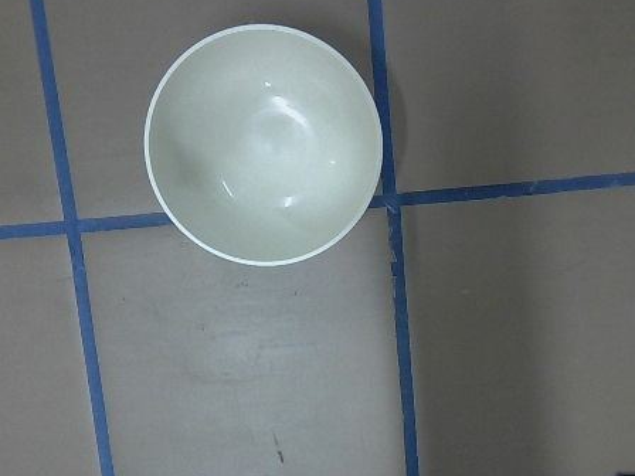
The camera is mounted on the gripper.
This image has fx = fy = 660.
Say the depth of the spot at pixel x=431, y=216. ~487 mm
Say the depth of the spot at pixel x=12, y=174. ~503 mm
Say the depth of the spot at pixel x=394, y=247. ~493 mm
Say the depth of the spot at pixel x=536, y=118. ~472 mm
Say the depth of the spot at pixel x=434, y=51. ~472 mm
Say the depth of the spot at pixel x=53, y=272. ~511 mm
